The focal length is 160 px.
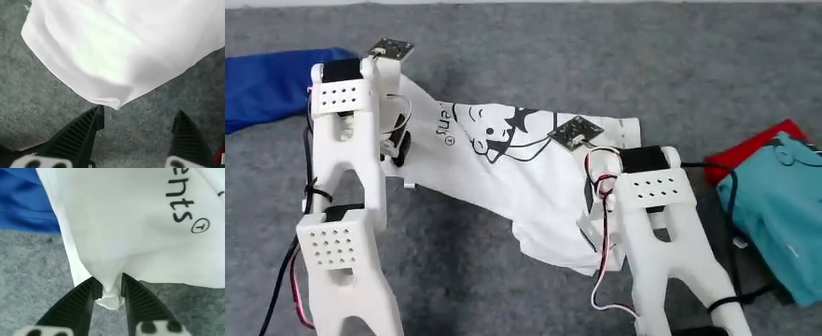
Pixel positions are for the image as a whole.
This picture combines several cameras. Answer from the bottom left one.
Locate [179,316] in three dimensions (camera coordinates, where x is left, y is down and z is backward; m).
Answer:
(-0.077, 0.073, -0.182)

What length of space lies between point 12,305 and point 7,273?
0.040 metres

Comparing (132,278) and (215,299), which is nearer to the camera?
(132,278)

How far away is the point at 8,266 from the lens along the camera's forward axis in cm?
15.1

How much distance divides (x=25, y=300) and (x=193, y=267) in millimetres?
170

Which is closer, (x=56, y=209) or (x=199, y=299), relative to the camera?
(x=56, y=209)

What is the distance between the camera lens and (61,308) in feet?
0.298

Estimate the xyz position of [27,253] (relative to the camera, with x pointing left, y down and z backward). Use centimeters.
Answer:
(7.7, 0.1, -14.6)

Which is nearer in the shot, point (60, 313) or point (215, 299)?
point (60, 313)

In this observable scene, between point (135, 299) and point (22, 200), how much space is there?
0.331 feet

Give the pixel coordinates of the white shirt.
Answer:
(134, 221)

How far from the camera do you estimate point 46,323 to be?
7.8cm

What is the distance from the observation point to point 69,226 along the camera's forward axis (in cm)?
12.4

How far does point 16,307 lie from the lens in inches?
6.72

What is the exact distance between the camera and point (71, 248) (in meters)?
0.133

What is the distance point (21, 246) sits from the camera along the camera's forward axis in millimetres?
143

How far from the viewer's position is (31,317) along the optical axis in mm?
177

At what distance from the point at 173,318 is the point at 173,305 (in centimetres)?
10.1
